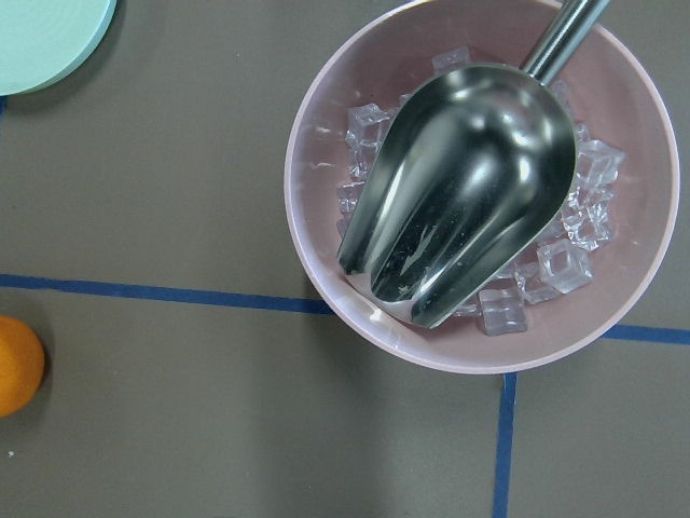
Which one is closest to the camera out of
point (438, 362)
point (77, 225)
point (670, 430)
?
point (438, 362)

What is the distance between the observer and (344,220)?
31.5 cm

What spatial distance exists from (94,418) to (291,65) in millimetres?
303

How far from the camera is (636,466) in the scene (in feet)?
1.10

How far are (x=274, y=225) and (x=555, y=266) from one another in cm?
19.3

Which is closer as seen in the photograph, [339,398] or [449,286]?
[449,286]

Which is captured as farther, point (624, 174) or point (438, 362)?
point (624, 174)

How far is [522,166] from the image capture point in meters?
0.26

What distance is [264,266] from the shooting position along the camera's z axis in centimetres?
36.6

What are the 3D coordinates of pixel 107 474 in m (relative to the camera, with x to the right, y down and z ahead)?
(-0.179, 0.163, 0.373)

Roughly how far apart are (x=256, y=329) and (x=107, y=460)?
15.1cm

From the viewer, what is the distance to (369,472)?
1.161ft

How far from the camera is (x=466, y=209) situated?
0.28 meters

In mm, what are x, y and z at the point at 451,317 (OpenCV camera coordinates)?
(64, 37, 302)

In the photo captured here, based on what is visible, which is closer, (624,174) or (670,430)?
(624,174)

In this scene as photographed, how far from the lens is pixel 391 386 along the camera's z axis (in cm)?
35.4

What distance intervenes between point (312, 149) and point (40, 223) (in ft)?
0.79

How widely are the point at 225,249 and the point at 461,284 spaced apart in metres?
0.18

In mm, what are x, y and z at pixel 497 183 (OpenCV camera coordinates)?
(81, -39, 268)

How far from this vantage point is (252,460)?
36.2 cm

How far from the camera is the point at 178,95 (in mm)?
377

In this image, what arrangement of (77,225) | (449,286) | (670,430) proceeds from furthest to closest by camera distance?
(77,225), (670,430), (449,286)

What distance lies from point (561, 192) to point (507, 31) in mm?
104
